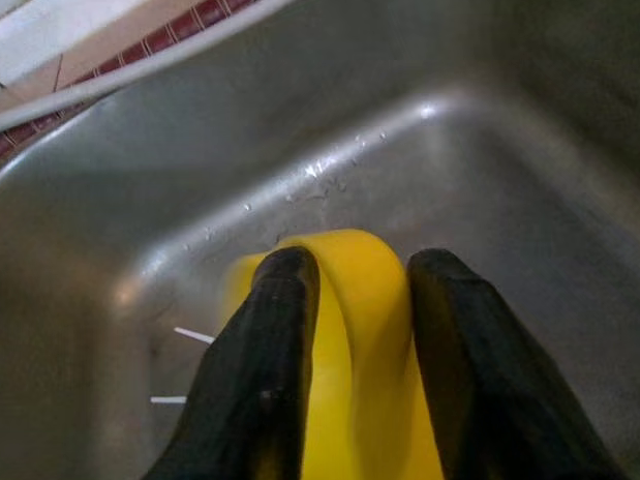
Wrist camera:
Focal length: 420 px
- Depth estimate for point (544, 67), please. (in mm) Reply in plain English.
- Point (544, 67) is at a depth of 263mm.
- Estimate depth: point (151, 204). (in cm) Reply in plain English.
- Relative to the camera, point (151, 204) sits at a depth of 32.7cm.
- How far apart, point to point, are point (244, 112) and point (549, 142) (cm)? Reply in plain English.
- Point (244, 112) and point (549, 142) are 21.4cm apart.
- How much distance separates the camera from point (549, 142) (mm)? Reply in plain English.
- Relative to the camera, point (549, 142) sits at a depth of 283mm.
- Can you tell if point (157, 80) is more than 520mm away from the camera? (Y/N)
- N.
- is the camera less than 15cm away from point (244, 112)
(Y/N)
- N.
